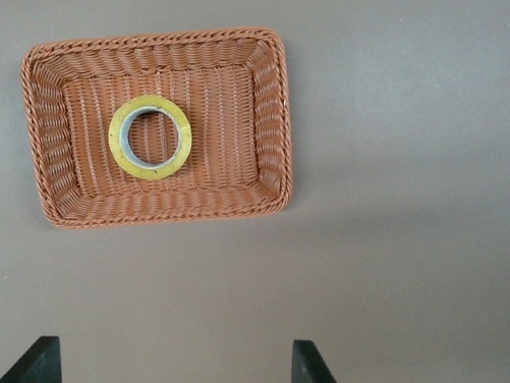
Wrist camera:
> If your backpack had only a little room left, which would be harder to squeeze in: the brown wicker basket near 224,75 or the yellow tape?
the brown wicker basket
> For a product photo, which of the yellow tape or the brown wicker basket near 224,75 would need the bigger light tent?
the brown wicker basket
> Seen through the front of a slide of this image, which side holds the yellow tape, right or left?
left
